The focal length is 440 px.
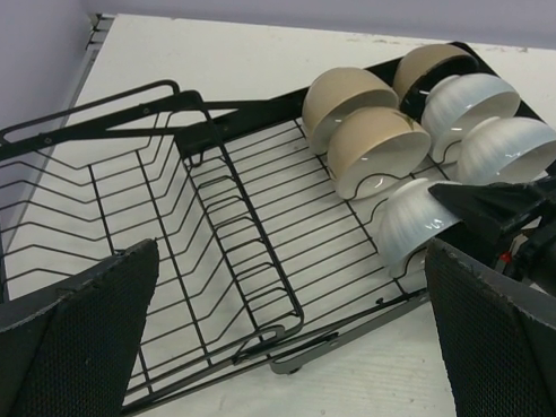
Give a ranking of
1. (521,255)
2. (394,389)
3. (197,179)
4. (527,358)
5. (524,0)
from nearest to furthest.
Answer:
(527,358) < (521,255) < (394,389) < (197,179) < (524,0)

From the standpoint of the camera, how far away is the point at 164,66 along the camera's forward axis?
2.144ft

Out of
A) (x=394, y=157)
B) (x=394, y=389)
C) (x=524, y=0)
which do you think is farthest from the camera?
(x=524, y=0)

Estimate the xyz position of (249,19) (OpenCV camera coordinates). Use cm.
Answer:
(-4.6, -30.2, 70.3)

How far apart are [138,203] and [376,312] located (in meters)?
0.302

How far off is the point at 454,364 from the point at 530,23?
0.718 m

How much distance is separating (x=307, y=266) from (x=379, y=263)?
0.260ft

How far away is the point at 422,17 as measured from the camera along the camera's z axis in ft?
2.185

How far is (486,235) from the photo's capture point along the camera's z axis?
0.338 m

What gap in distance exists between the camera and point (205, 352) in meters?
0.429

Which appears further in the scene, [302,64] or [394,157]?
[302,64]

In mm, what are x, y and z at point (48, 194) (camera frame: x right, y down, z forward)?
(-273, -16, 542)

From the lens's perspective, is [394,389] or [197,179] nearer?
[394,389]

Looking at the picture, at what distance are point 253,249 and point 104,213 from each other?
0.593ft

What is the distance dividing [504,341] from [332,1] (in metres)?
0.667

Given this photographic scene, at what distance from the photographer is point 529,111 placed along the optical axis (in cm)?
50.4

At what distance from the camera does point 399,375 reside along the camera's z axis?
16.80 inches

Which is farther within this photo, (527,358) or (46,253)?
(46,253)

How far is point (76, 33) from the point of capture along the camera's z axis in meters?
0.702

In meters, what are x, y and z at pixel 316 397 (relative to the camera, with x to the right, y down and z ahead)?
(0.037, 0.180, 0.420)

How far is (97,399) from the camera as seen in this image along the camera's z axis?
0.361 feet

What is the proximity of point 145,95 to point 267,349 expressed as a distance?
16.93 inches

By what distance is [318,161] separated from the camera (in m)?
0.552
